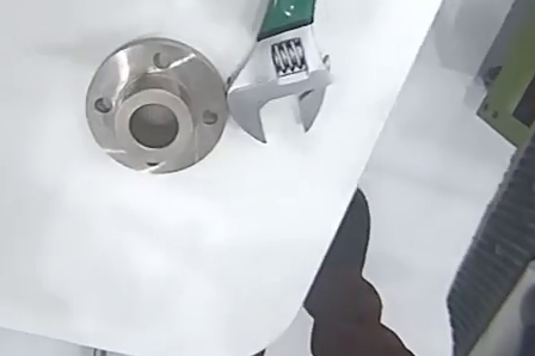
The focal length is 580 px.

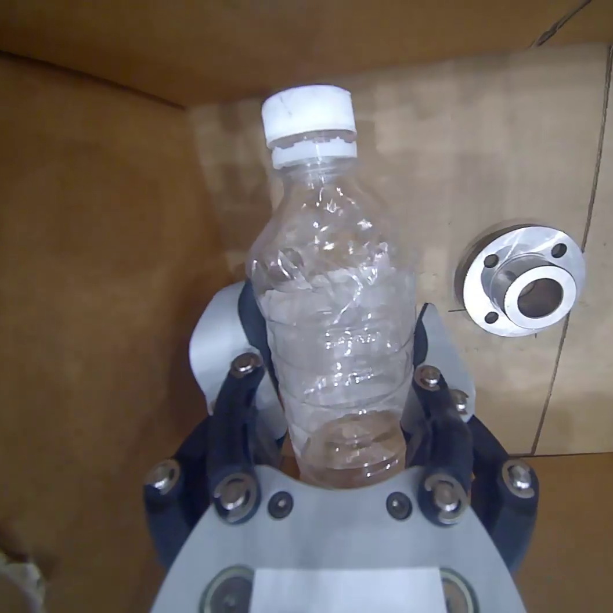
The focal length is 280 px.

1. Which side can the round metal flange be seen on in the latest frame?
right
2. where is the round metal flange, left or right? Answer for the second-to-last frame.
left
